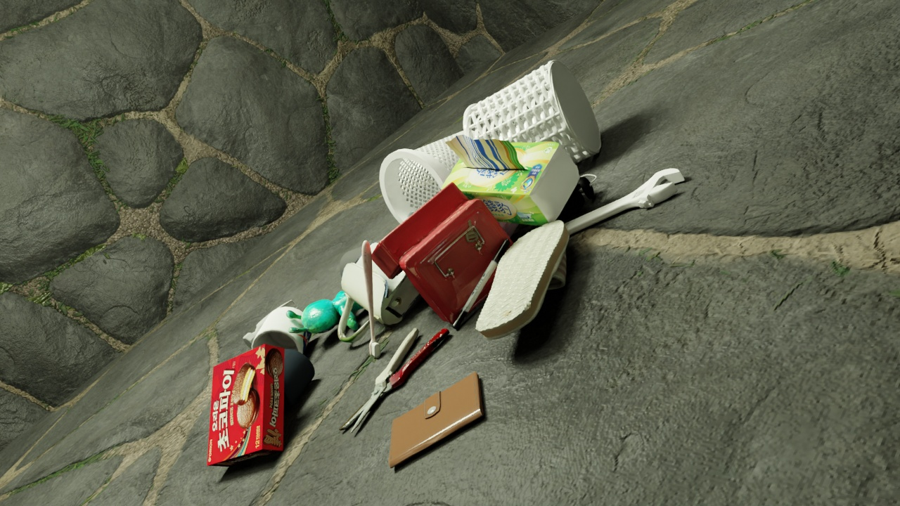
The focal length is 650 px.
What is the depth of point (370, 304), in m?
0.974
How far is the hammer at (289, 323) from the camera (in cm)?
137.3
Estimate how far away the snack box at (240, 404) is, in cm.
96.8
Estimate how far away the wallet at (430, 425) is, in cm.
72.6
